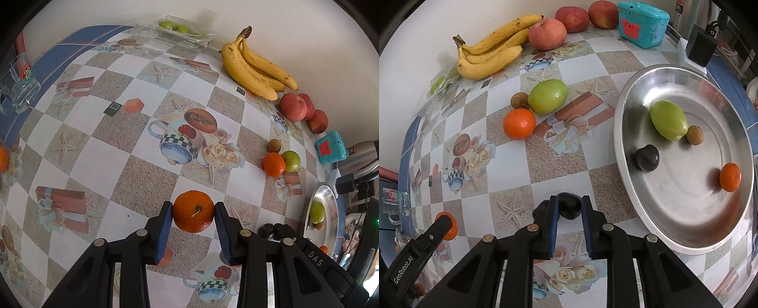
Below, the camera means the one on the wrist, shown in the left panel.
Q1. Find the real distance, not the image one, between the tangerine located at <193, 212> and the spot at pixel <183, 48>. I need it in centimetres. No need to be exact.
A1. 36 cm.

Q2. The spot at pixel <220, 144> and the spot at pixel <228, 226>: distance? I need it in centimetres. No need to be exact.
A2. 14 cm.

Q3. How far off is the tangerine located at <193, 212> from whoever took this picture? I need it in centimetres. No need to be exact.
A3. 11 cm.

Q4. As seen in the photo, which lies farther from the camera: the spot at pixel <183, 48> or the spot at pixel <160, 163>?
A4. The spot at pixel <183, 48>.

